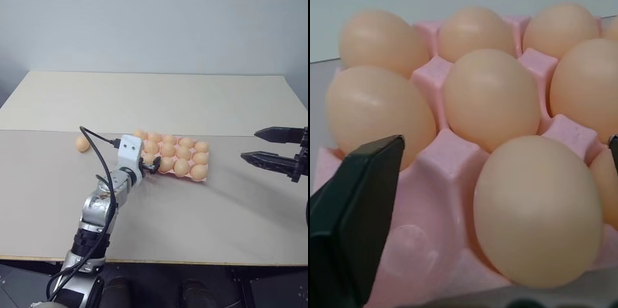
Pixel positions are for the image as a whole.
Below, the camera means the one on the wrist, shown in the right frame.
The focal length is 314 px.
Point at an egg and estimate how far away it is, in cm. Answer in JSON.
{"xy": [537, 211], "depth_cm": 8.4}
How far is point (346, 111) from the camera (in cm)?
11.2
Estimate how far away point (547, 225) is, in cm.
8.3
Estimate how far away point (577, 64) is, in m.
0.129
